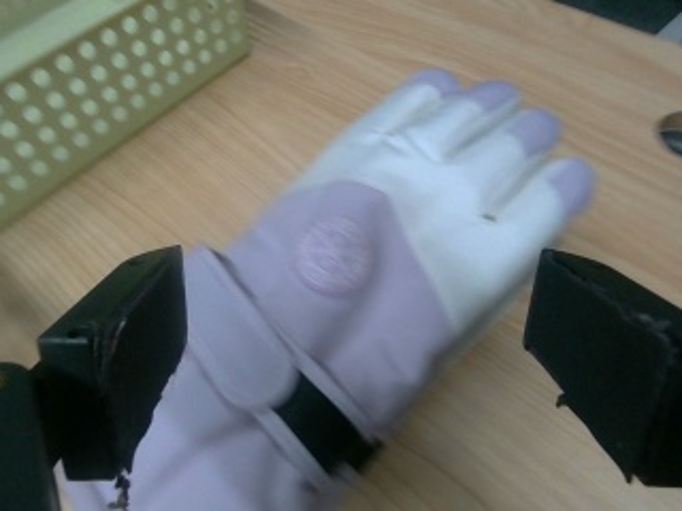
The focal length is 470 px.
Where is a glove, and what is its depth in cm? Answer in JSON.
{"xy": [369, 275], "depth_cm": 16.5}
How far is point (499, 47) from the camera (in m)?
0.344
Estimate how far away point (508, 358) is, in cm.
21.8
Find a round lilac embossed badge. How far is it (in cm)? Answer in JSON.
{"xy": [335, 252], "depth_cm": 16.5}
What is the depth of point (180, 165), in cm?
30.1
